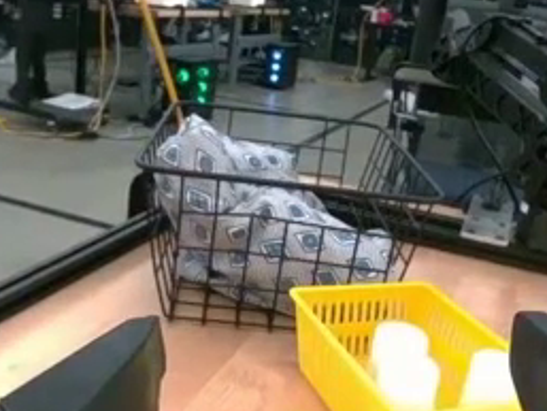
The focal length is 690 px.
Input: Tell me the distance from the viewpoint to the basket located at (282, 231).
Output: 20 inches
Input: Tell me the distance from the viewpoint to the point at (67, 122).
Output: 172 inches
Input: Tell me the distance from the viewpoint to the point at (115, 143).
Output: 167 inches
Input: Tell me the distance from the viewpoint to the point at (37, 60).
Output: 166 inches
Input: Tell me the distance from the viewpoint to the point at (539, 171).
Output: 27 inches
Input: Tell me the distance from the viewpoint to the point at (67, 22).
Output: 168 inches
